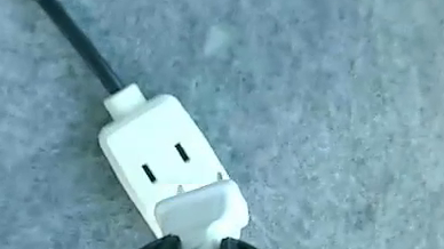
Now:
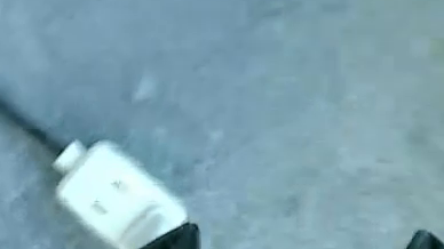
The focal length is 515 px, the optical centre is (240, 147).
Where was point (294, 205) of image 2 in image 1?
[364, 217]
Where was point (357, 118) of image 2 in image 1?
out of view
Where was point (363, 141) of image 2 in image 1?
out of view
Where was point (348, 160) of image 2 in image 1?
[429, 173]
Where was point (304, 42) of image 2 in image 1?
[401, 25]
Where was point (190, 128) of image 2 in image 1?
[258, 104]
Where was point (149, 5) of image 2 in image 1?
out of view
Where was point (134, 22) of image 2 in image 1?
out of view
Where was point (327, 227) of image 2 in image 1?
out of view
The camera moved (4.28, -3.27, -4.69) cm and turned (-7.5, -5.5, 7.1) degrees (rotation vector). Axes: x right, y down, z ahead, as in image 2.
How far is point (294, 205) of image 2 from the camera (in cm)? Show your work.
Same point in image 1: (364, 217)
Lens distortion: small
With the camera's turn undone = (364, 217) rotated by (7.5, 5.5, -7.1) degrees = (420, 131)
Disparity in x = 420 - 294 = 126 px
Pixels from centre = 420 - 240 = 180 px
Depth = (focal length × move right - pixels from centre × move ahead) / disparity = (515 × 4.28 - 180 × (-4.69)) / 126 = (2204.2 - (-844.2)) / 126 = 3048.4 / 126 = 24.2 cm
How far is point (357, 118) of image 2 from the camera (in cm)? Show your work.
Same point in image 1: out of view, so can't triangulate
Depth by eye ≈ 24.0 cm
